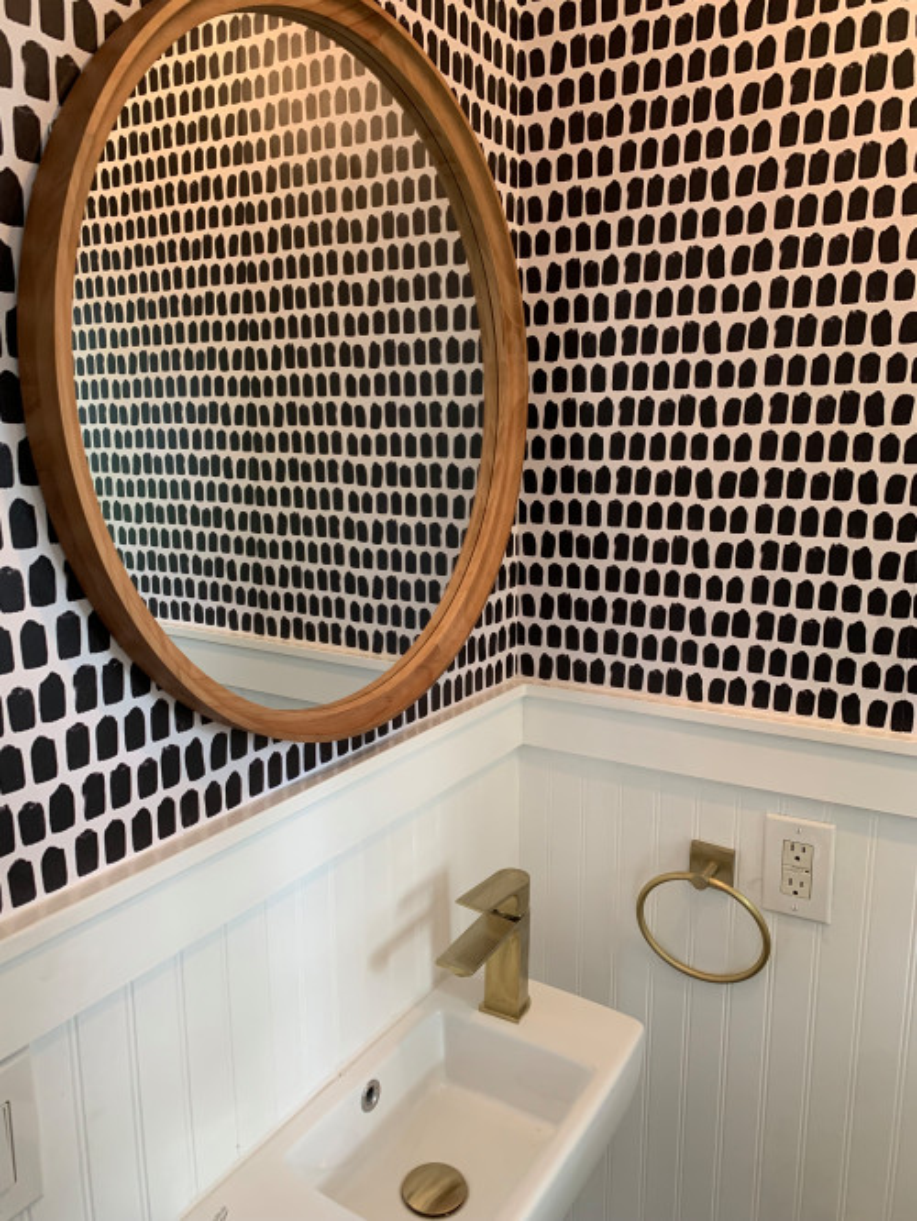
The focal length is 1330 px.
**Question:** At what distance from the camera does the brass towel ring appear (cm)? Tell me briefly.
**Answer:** 145 centimetres, roughly.

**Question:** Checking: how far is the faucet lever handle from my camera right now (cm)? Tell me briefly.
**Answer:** Somewhere near 139 centimetres.

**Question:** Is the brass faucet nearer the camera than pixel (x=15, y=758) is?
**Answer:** No

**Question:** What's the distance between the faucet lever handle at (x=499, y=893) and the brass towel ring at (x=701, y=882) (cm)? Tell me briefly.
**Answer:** Best guess: 23 centimetres.

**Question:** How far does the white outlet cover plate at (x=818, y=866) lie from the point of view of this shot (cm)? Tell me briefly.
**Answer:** Estimated at 140 centimetres.

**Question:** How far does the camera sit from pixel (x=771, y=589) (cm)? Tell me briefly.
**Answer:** Somewhere near 138 centimetres.

